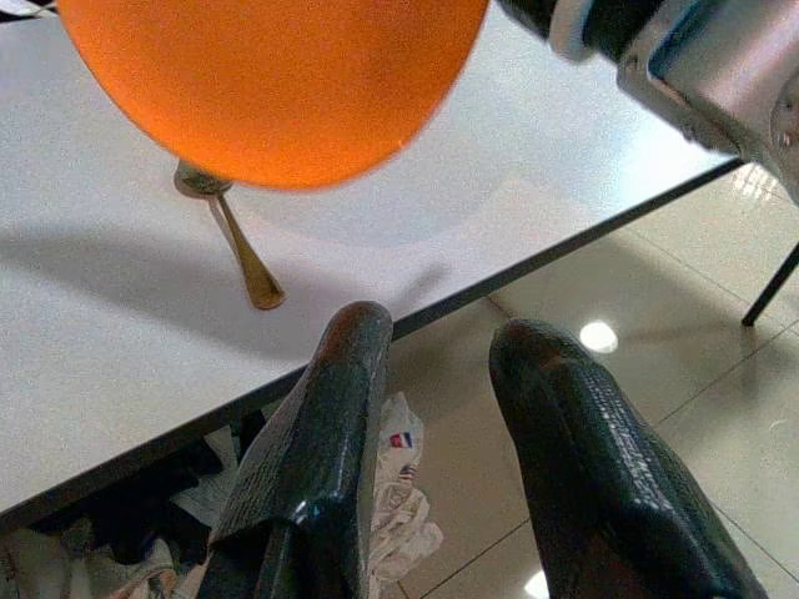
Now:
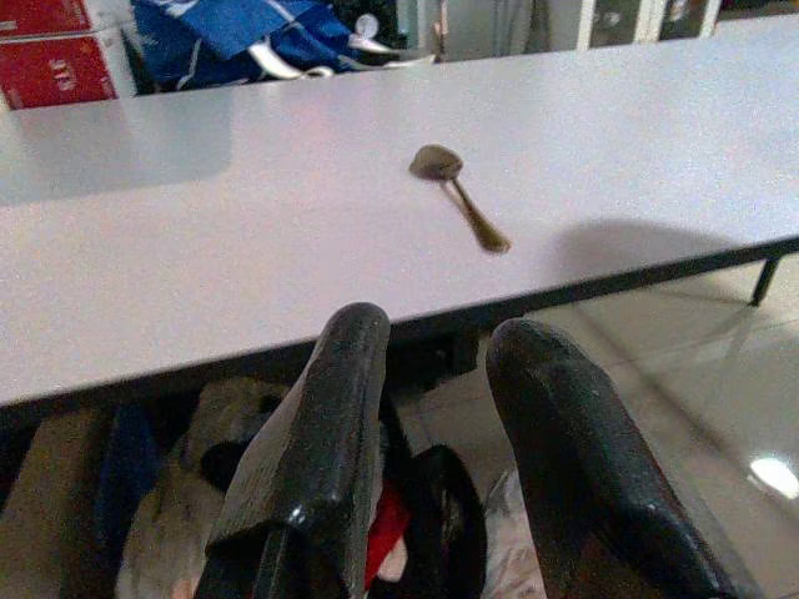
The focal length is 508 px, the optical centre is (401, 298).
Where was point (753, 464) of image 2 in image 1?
hidden
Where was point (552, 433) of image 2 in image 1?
on the gripper
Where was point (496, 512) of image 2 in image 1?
hidden
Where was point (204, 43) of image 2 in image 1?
out of view
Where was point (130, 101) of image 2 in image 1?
out of view
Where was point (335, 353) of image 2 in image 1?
on the gripper
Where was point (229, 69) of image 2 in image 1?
out of view
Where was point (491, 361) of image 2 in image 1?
on the gripper
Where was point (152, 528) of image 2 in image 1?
out of view
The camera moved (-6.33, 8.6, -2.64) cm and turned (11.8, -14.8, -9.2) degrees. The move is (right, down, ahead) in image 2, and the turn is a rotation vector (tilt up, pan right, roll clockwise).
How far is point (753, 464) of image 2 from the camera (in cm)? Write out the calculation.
Match in image 1: hidden, so can't triangulate
Estimated depth ≈ 97.6 cm
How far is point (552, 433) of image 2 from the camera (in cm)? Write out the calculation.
Match in image 1: it moves with the camera, so can't triangulate
Estimated depth ≈ 7.2 cm
